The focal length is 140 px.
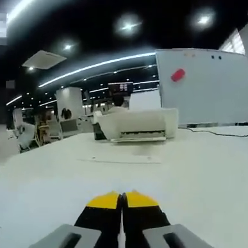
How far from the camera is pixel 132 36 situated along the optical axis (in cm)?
270.7

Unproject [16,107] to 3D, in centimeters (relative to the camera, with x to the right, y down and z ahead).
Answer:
(-425.7, -72.1, 408.6)

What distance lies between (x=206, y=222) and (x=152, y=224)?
0.140 meters

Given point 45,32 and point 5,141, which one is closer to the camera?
point 5,141

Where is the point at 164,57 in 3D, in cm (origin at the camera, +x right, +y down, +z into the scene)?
(30.8, -50.1, 89.9)

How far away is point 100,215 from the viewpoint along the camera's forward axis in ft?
0.235

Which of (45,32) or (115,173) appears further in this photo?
(45,32)

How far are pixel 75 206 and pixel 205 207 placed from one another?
225mm

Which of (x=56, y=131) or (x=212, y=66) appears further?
(x=56, y=131)

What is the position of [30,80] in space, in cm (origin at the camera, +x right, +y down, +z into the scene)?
(-322.5, -157.9, 369.8)

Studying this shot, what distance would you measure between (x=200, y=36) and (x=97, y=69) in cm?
360.1

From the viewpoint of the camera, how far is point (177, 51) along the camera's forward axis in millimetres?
861

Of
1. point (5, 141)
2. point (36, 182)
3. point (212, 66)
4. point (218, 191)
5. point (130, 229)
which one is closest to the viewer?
point (130, 229)

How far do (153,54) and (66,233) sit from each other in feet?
14.110

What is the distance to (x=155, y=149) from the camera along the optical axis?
1.681ft

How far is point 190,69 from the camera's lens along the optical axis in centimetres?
85.4

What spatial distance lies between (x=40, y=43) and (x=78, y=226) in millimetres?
3314

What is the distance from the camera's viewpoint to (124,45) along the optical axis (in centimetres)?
311.4

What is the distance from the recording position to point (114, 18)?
2.012 meters

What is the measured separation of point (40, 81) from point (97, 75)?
7.503 feet

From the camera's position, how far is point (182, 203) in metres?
0.182

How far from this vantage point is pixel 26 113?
4296mm

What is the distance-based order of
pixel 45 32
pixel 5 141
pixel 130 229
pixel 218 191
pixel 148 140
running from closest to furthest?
pixel 130 229, pixel 218 191, pixel 148 140, pixel 5 141, pixel 45 32
